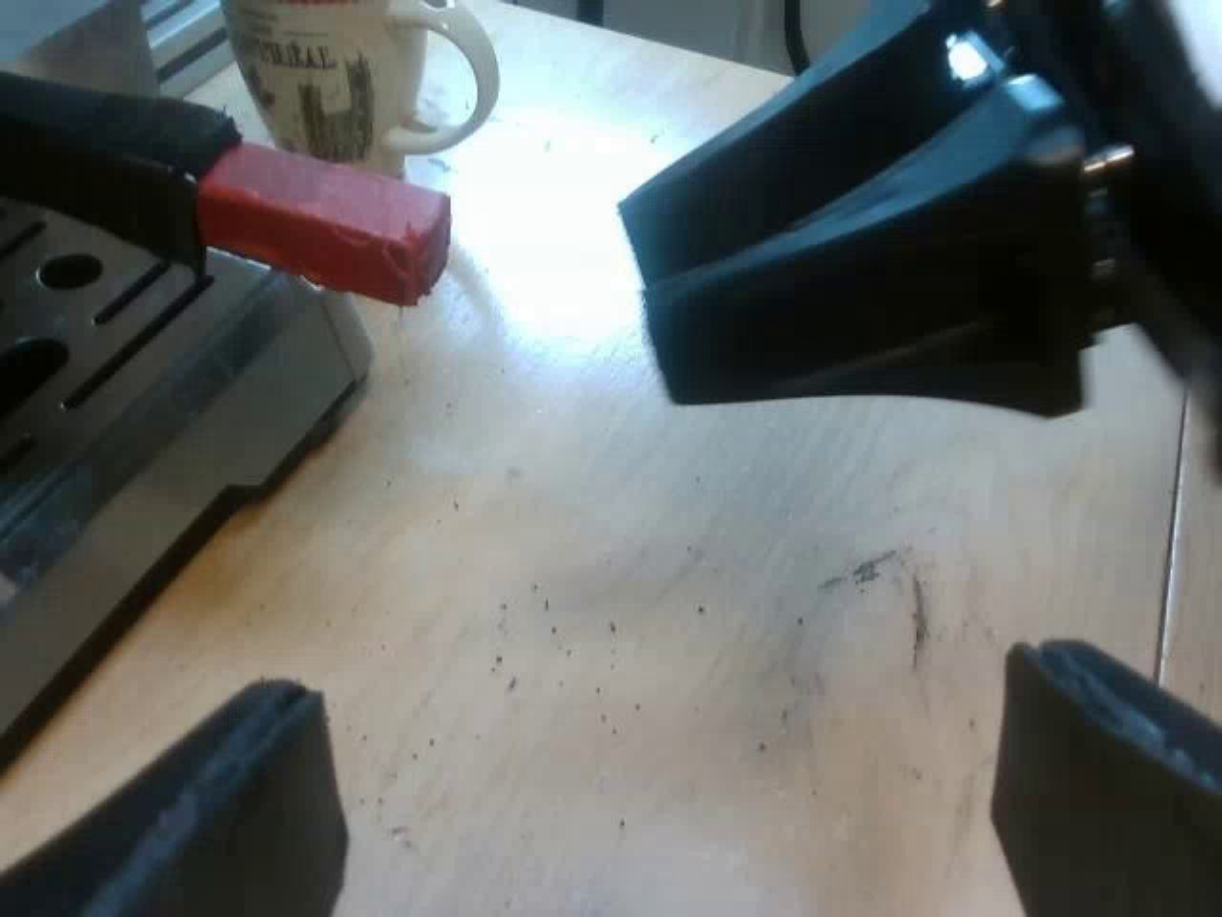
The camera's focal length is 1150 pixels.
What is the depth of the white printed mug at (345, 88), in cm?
43.1
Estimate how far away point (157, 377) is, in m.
0.33
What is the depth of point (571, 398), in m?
0.42
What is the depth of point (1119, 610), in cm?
36.3
